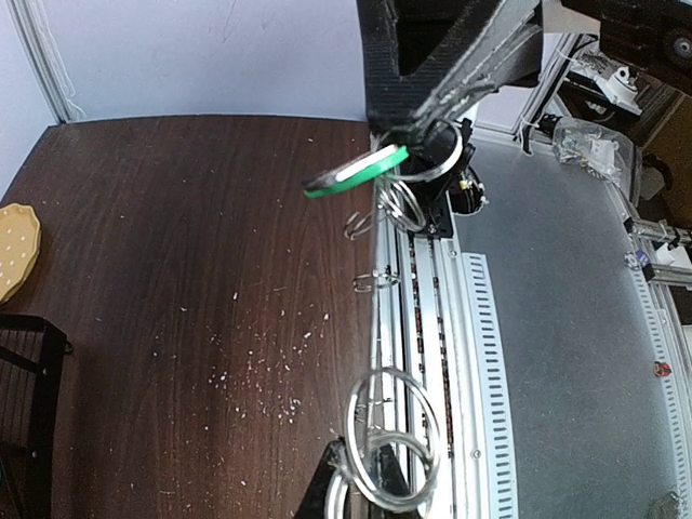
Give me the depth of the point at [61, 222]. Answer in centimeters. 44.6 centimeters
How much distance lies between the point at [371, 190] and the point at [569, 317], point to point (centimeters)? 36.4 centimeters
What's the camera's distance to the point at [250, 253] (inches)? 18.5 inches
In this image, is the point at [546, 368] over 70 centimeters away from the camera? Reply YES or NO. NO
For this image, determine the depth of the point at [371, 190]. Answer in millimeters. 552 millimeters
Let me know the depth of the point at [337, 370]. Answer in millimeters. 408 millimeters
